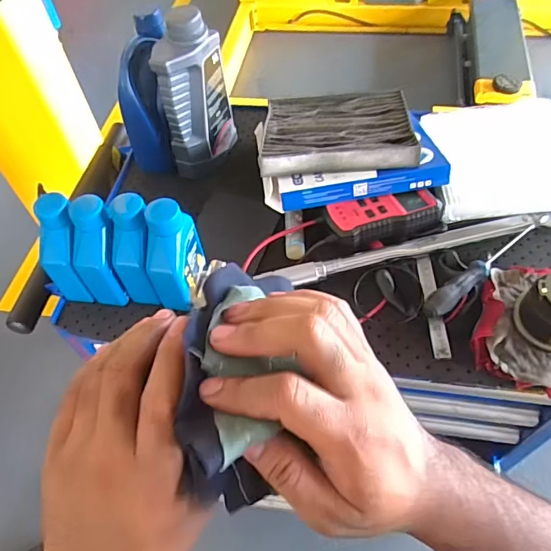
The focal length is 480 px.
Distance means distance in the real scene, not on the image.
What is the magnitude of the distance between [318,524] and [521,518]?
0.126 m

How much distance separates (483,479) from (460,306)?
0.321 meters

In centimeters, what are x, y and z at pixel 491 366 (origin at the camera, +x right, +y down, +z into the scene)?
(24.2, 10.2, 53.9)

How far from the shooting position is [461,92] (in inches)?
94.16

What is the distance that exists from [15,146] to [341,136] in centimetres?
91.0

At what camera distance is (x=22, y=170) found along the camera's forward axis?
1.220m

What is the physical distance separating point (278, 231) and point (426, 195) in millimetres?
207

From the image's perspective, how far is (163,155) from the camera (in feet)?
2.487

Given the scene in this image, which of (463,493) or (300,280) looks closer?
(463,493)

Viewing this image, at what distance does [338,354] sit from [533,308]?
391 millimetres

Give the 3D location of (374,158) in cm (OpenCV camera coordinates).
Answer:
(12.9, -15.3, 62.9)

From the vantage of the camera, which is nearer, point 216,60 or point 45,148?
point 216,60

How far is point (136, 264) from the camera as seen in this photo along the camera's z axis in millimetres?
573

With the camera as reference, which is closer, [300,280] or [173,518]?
[173,518]

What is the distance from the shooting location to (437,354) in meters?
0.544

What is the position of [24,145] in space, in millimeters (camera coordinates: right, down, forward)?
(-627, -326, 1211)

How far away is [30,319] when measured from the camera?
2.279ft

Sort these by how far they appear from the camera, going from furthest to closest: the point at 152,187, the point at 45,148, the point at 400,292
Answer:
1. the point at 45,148
2. the point at 152,187
3. the point at 400,292

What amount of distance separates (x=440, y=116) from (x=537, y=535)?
67.1 centimetres

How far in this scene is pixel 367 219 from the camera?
2.054 ft

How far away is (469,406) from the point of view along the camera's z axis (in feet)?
2.126

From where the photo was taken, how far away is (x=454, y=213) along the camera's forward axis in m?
0.639

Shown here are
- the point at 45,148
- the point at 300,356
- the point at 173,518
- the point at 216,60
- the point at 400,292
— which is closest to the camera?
the point at 300,356
